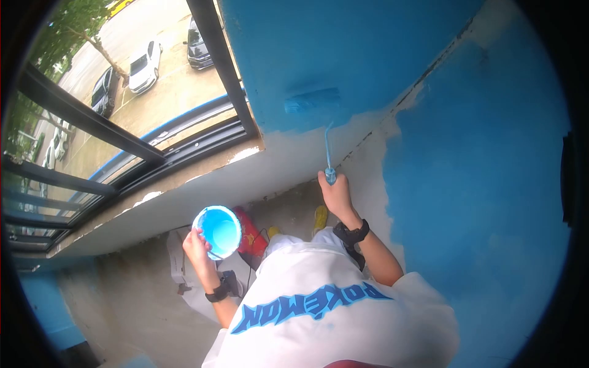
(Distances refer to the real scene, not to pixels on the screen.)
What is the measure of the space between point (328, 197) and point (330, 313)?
0.272 metres

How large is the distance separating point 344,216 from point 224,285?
34.9cm

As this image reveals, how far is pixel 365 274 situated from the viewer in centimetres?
50.4

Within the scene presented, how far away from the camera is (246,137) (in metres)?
0.569

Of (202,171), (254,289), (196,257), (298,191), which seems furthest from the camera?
(298,191)

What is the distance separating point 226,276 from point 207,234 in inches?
10.39

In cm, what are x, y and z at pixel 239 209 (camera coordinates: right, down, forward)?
(-44.6, 27.8, 165.4)

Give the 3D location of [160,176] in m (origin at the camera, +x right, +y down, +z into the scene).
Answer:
(-0.451, -0.007, 0.555)

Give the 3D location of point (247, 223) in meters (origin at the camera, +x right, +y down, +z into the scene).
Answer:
(-0.356, 0.388, 1.598)

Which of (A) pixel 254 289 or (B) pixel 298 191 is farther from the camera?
(B) pixel 298 191

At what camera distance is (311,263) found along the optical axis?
1.353 feet

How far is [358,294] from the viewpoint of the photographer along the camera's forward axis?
0.259m

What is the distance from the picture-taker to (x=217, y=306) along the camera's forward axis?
370 millimetres

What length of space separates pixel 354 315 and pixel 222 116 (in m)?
0.673

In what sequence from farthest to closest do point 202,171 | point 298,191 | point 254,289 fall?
point 298,191, point 202,171, point 254,289

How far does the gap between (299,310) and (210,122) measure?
0.620 metres

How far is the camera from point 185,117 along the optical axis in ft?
2.011

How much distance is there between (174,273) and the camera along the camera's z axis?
1.492 m

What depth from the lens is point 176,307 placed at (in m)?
1.377

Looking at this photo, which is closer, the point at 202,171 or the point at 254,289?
the point at 254,289

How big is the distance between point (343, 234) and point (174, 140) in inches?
25.86

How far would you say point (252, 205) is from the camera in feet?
5.461
